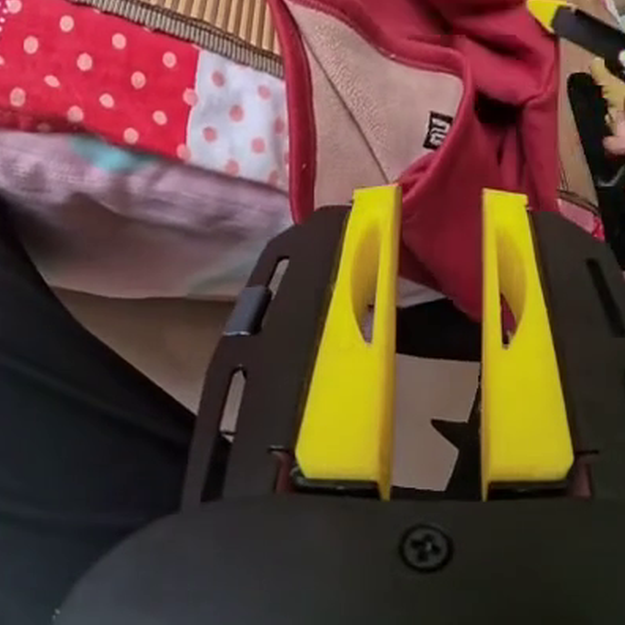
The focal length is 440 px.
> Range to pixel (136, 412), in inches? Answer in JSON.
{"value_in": 9}
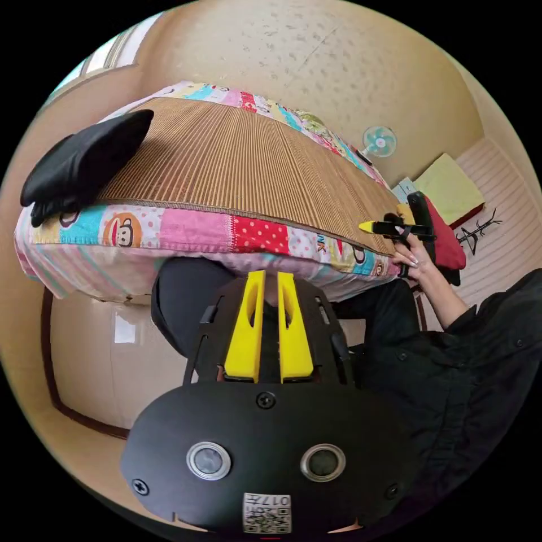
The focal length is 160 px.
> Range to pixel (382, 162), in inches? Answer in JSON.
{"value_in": 64}
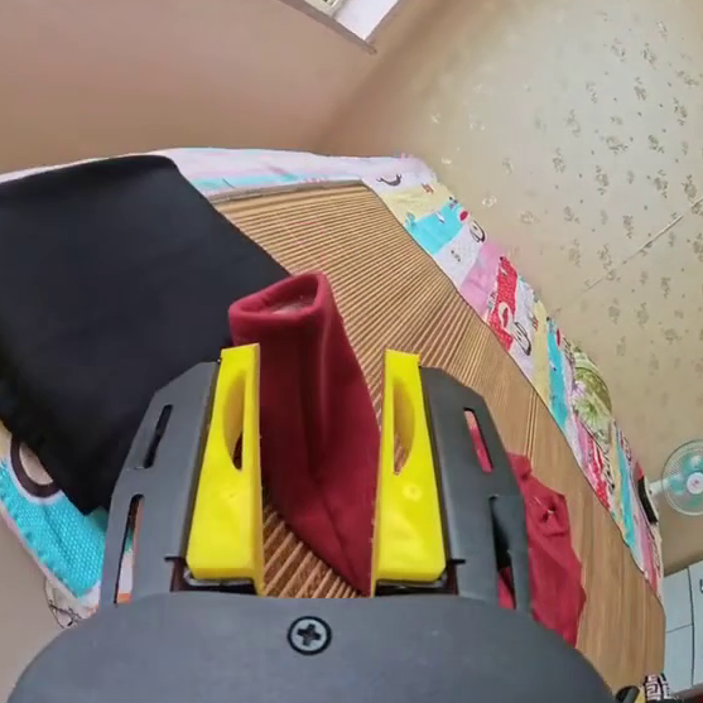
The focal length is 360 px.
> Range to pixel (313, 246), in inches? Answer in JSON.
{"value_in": 25}
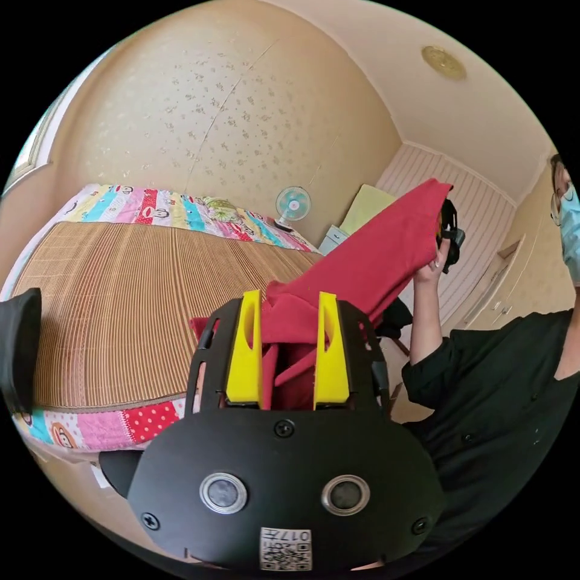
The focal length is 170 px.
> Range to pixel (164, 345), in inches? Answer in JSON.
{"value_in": 14}
